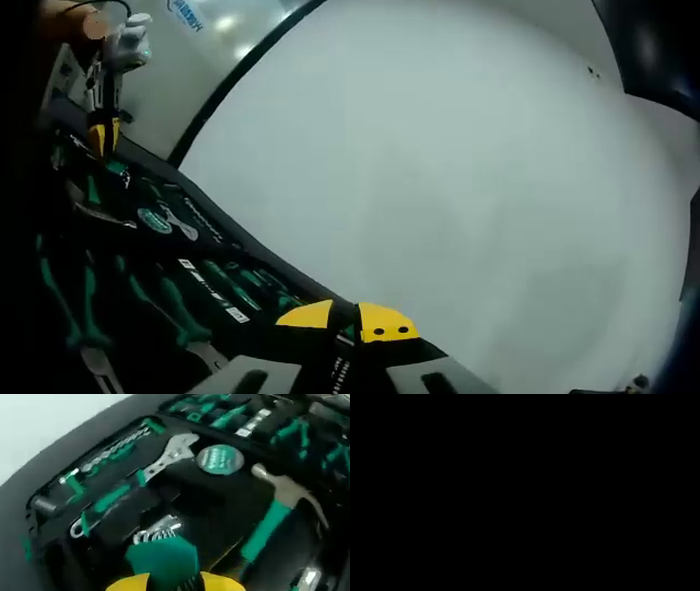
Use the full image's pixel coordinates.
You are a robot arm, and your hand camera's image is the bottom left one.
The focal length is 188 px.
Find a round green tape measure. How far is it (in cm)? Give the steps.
Pixel: (216, 460)
Opposite edges: (196, 459), (244, 459)
Apparent size = 244 - 196 = 48 px
True size ≈ 5.6 cm
Distance from the camera = focal length × true size / apparent size = 188 × 5.6 / 48 = 21.9 cm
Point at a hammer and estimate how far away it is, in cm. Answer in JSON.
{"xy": [278, 512], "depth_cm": 15.5}
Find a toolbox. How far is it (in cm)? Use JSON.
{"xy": [61, 565], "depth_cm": 15.7}
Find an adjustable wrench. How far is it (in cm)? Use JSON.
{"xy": [165, 457], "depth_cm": 23.3}
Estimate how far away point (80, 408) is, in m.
0.469
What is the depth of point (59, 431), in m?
0.461
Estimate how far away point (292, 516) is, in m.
0.147
